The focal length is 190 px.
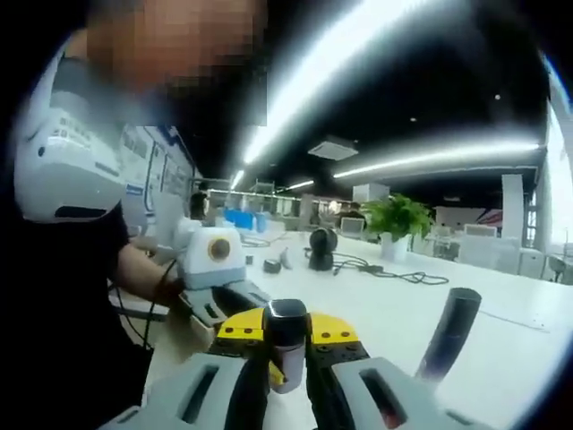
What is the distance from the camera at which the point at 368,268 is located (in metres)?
0.61

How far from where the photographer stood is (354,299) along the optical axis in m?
0.38

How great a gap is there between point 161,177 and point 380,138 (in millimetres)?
3854

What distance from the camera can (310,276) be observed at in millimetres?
530

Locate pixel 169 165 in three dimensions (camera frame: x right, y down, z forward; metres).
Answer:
(-2.250, -0.997, 2.760)

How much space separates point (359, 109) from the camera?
2354 millimetres

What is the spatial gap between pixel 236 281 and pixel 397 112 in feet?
9.81

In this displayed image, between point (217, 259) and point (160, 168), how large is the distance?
312.2 cm

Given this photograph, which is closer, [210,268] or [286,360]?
[286,360]

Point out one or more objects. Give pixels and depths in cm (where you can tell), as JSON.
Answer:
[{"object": "potted plant", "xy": [395, 219], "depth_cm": 75.3}, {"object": "cable", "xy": [395, 273]}, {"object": "cap", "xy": [286, 316], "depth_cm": 9.4}, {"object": "table", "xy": [395, 309], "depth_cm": 32.0}]

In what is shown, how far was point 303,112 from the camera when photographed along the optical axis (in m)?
2.69

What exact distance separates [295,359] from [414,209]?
815 mm

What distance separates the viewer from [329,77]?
180.8cm

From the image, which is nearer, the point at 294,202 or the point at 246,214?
the point at 246,214

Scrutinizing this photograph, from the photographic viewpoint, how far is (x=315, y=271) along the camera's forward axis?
570 mm

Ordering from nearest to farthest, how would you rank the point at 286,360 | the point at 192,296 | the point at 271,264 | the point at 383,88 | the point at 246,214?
the point at 286,360 → the point at 192,296 → the point at 271,264 → the point at 246,214 → the point at 383,88

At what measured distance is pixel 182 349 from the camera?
0.533 feet

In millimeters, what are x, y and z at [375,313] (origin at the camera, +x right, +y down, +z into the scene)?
(155, 177, 311)
